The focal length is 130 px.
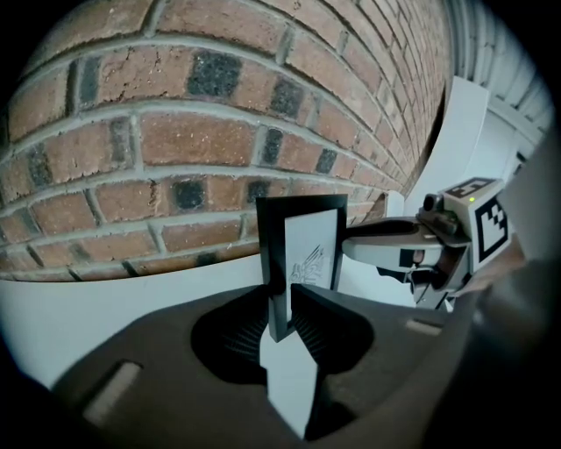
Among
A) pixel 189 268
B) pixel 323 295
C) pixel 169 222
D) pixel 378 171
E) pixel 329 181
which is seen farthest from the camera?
pixel 378 171

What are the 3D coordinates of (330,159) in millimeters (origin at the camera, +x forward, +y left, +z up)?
(202, -84, 107)

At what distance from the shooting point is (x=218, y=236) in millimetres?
183

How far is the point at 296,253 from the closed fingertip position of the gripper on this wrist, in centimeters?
2.7

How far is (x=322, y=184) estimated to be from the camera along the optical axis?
233 millimetres

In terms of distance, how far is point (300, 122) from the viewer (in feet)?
0.449

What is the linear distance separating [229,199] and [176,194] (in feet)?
0.199

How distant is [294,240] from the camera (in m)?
0.109

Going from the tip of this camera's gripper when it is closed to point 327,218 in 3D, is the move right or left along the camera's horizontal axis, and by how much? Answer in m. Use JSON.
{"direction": "right", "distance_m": 0.038}

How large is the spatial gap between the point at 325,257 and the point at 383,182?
486mm

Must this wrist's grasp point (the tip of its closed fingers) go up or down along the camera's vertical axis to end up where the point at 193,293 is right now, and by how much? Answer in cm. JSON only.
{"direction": "down", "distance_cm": 4.3}

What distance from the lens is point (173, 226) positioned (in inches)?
5.32

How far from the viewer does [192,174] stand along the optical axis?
116 mm

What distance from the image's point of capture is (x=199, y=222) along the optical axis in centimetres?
15.3

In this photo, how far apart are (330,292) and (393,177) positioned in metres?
0.641

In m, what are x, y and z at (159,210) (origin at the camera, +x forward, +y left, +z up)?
(0.115, 0.132, 0.014)

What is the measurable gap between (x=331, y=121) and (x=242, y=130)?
0.130m

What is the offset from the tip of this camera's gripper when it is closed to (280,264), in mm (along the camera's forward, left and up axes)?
(-5, 7, 19)

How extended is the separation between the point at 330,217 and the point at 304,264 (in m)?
0.052

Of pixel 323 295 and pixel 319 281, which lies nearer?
pixel 323 295

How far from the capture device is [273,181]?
0.573ft

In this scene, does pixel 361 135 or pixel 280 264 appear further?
pixel 361 135

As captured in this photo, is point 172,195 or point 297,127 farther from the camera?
point 297,127

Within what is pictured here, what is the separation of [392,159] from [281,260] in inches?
20.04

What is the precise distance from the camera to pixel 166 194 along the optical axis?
111 mm

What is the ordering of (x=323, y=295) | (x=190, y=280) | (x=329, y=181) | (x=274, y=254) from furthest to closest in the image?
(x=329, y=181) > (x=190, y=280) > (x=274, y=254) > (x=323, y=295)

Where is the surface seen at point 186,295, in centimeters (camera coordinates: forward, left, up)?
(14.2, 12.6, -9.7)
